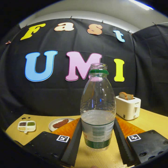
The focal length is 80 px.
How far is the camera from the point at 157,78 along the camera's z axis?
0.621 metres

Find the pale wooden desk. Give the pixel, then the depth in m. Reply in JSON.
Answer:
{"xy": [157, 121], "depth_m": 0.274}

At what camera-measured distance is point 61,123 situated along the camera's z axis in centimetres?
41.1

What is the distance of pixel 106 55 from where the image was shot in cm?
76.1

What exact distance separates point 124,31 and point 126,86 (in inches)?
42.47

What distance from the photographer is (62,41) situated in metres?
0.637

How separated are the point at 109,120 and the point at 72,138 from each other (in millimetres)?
64

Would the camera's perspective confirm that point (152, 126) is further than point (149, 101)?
No

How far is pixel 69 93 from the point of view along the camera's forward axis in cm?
64.9

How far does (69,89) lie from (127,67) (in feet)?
2.475

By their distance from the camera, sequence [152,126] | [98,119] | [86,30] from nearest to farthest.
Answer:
[98,119], [152,126], [86,30]

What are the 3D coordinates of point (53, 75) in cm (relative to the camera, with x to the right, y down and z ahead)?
(-26.3, -7.9, 61.7)

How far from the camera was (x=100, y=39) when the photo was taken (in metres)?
0.747

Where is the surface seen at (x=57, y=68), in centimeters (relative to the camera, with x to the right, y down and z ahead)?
(-23.7, -15.7, 62.7)

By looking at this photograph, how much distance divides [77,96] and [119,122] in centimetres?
57.8

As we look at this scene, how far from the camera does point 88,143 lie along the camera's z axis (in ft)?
0.349

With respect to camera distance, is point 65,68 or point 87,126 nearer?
point 87,126

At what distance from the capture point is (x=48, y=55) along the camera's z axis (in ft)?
1.980

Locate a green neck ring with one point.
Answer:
(99, 72)
